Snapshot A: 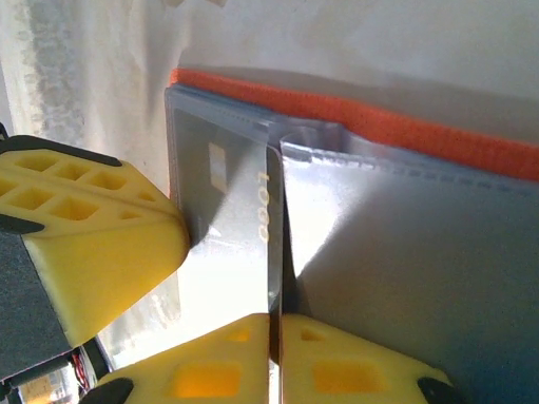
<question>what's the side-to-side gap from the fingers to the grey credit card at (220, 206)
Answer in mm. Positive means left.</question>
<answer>14</answer>
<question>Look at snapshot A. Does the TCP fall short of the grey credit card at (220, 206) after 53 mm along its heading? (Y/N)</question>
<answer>N</answer>
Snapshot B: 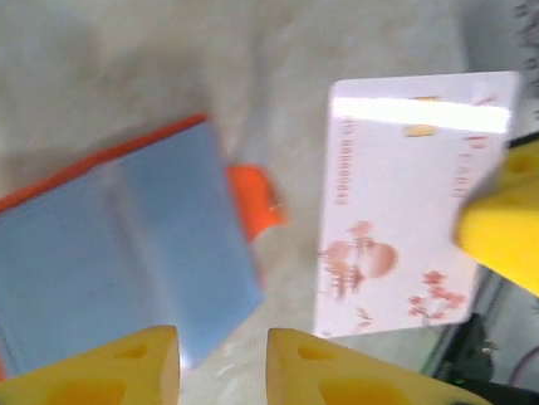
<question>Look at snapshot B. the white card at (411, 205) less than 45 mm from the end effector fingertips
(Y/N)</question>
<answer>N</answer>
